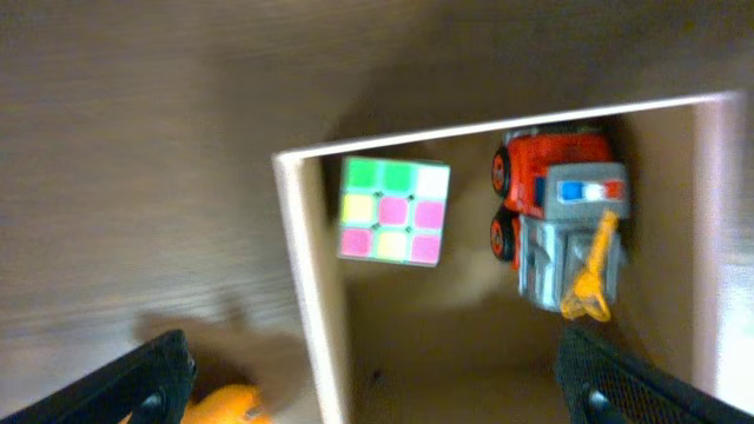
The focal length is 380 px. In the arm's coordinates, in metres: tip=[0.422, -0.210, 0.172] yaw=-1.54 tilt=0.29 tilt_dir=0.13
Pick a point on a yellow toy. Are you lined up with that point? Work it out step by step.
Yellow toy: pixel (582, 302)
Going straight down, the gripper lands at: (383, 236)
Offset right in the picture ≈ 0.106 m
Offset up in the picture ≈ -0.030 m
Picture right, in the arm's axes = (cos(yaw), sin(yaw)) = (cos(-1.54), sin(-1.54)) = (0.031, -1.000)
Picture up, in the arm's axes = (-sin(yaw), cos(yaw)) = (1.000, 0.031)
Move = offset right · picture right + offset up · picture up = 0.106 · (0.031, -1.000) + (-0.030) · (1.000, 0.031) = (-0.027, -0.107) m
New position = tip + move = (0.422, -0.210) + (-0.027, -0.107) = (0.395, -0.317) m
Length of the move = √((-0.027)² + (-0.107)²) = 0.110 m
Lined up (within 0.02 m)? 0.110 ≥ 0.02, so no
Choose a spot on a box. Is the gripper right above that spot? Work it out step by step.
Box: pixel (432, 346)
Going straight down, the gripper lands at: (383, 236)
Offset right in the picture ≈ 0.037 m
Offset up in the picture ≈ -0.099 m
Picture right, in the arm's axes = (cos(yaw), sin(yaw)) = (cos(-1.54), sin(-1.54)) = (0.031, -1.000)
Picture up, in the arm's axes = (-sin(yaw), cos(yaw)) = (1.000, 0.031)
Move = offset right · picture right + offset up · picture up = 0.037 · (0.031, -1.000) + (-0.099) · (1.000, 0.031) = (-0.098, -0.040) m
New position = tip + move = (0.422, -0.210) + (-0.098, -0.040) = (0.324, -0.250) m
Length of the move = √((-0.098)² + (-0.040)²) = 0.106 m
Lined up (within 0.02 m)? 0.106 ≥ 0.02, so no
